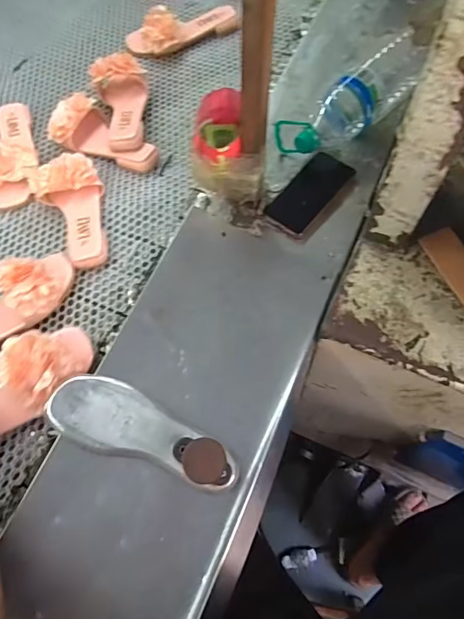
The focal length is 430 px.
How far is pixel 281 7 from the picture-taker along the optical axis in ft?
3.053

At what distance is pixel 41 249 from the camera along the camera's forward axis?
2.350 feet

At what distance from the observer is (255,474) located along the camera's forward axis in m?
0.528

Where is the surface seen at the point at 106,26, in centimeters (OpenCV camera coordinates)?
(-28.1, -63.0, 96.4)

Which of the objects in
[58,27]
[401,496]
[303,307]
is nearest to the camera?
[303,307]

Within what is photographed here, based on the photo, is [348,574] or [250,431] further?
[348,574]

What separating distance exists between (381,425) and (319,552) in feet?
1.649

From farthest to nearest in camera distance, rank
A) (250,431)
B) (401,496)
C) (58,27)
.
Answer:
(401,496) → (58,27) → (250,431)

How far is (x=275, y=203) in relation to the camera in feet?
2.265

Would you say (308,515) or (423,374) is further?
(308,515)

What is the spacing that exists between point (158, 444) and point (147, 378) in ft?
0.286

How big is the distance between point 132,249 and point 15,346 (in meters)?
0.240

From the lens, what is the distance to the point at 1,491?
1.828 ft

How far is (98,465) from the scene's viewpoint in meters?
0.523

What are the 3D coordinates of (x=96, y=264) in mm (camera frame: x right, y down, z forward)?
(-215, -72, 688)

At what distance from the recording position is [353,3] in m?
0.915

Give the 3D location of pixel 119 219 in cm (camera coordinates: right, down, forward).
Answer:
(-18.8, -15.0, 72.7)

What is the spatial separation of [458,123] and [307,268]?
0.887ft

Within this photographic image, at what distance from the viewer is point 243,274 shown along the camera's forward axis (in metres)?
0.630

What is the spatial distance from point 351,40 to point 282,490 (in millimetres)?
1077

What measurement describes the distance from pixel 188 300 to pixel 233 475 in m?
0.236

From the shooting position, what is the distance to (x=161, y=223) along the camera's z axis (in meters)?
0.722

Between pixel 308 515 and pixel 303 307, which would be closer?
pixel 303 307
